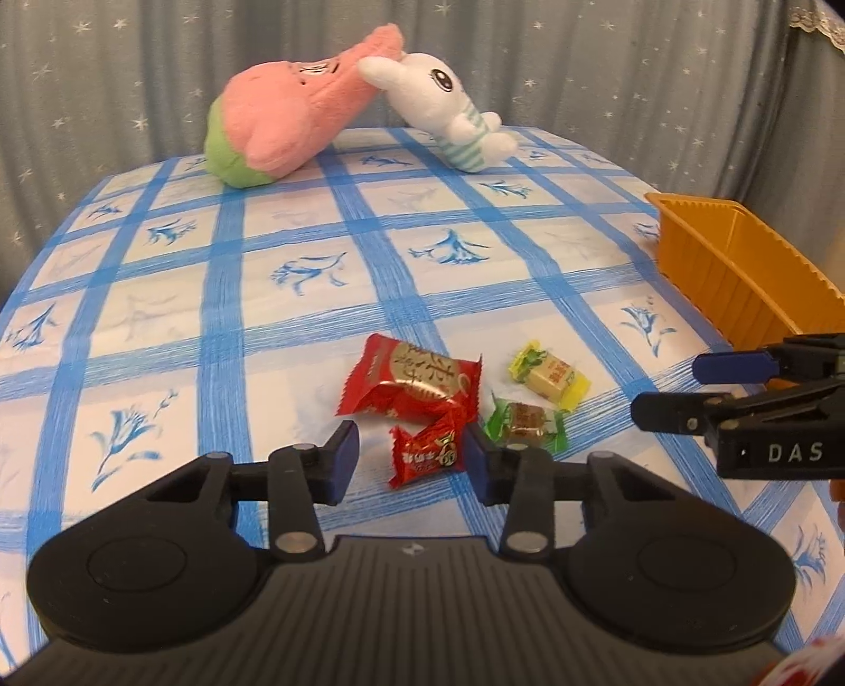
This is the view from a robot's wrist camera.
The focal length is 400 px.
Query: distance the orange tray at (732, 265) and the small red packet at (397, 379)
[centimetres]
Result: 25.6
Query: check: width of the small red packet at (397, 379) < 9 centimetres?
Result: yes
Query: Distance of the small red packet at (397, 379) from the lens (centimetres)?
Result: 17.7
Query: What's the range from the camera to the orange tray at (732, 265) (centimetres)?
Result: 21.6
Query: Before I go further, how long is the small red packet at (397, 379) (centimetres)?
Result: 6.3
